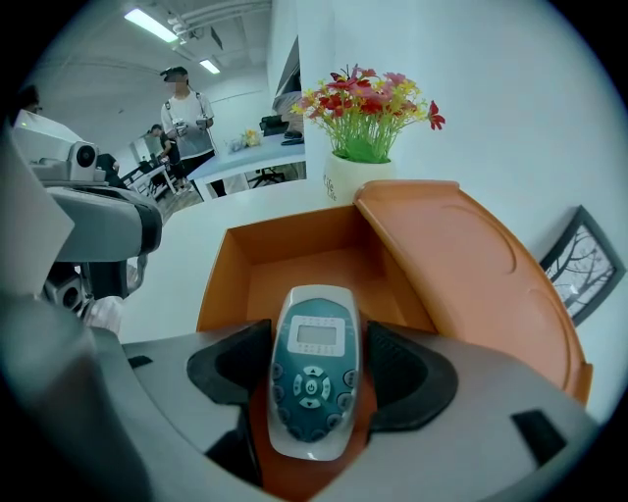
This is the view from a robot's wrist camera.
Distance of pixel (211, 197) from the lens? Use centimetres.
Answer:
69.9 centimetres from the camera.
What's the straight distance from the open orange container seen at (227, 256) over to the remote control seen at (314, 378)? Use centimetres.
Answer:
It's about 10.8 centimetres.
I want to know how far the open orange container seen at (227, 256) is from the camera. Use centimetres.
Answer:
11.2 centimetres.
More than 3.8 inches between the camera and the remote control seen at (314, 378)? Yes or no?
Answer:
No.
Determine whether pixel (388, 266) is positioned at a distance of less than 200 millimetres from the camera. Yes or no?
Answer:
Yes.
